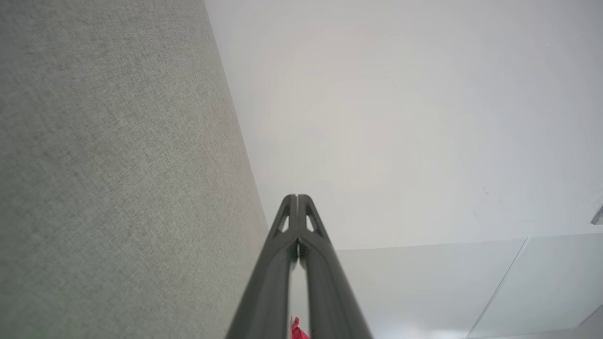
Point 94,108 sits 0.129 m from the camera.
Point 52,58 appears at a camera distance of 0.108 m.
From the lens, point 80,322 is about 0.113 m away.
